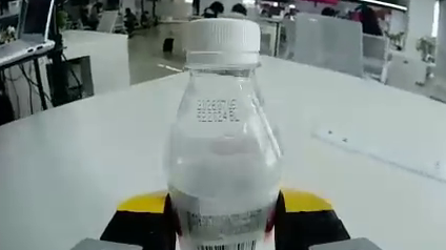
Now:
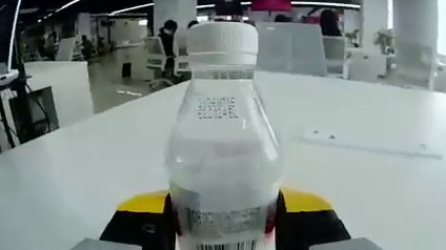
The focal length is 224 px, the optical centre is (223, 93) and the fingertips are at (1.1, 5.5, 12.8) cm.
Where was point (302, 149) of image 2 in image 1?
[314, 146]
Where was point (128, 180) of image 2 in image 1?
[148, 156]
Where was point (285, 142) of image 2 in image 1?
[298, 137]
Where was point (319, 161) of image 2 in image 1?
[325, 162]
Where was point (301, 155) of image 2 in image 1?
[312, 152]
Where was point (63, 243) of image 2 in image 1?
[78, 214]
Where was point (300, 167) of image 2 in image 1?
[310, 164]
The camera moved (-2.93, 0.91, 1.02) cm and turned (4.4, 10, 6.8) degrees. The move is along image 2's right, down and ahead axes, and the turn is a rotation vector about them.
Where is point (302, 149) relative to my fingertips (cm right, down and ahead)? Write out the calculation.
Same point in image 1: (314, 146)
Lens distortion: too large to triangulate
Estimated depth ≈ 34.5 cm
Right of the camera ≈ 13.0 cm
Down from the camera ≈ 9.4 cm
Offset = (right, down, depth) - fingertips = (13.0, 9.4, 34.5) - (1.1, 5.5, 12.8) = (11.9, 3.9, 21.7) cm
Would closing now pinch that exact spot? no
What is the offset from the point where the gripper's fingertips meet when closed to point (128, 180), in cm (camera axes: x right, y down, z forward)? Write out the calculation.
Same point in image 1: (148, 156)
Lens distortion: too large to triangulate
Estimated depth ≈ 26.5 cm
Right of the camera ≈ -12.8 cm
Down from the camera ≈ 11.8 cm
Offset = (right, down, depth) - fingertips = (-12.8, 11.8, 26.5) - (1.1, 5.5, 12.8) = (-13.9, 6.3, 13.7) cm
Would closing now pinch that exact spot? no
